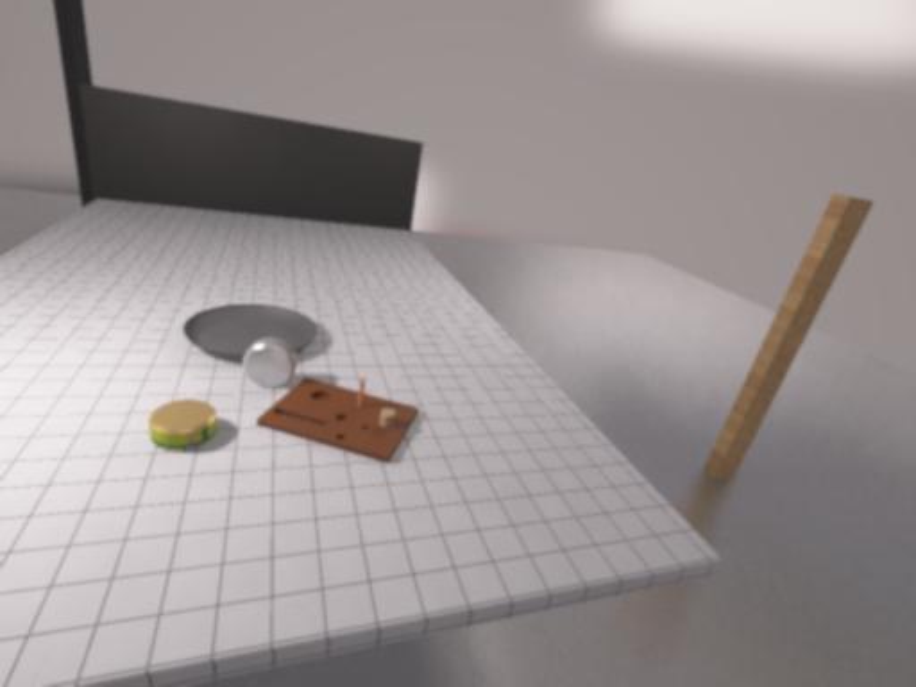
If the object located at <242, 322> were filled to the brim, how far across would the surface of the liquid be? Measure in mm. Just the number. 248
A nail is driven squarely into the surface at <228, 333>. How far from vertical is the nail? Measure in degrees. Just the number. 0
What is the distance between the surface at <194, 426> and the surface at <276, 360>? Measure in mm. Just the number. 188
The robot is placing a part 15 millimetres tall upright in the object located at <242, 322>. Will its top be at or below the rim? yep
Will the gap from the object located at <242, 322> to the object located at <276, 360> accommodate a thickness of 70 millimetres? nope
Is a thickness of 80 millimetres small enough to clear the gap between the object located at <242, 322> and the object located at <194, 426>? yep
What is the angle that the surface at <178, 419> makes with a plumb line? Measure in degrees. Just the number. 90
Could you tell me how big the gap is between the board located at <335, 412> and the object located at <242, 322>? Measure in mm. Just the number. 79
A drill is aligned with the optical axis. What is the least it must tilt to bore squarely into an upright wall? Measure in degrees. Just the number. 24
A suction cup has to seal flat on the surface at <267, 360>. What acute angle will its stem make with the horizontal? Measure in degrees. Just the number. 0
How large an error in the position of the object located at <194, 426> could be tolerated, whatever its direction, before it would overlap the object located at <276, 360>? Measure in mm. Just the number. 108
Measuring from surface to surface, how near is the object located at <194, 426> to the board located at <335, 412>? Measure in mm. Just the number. 54
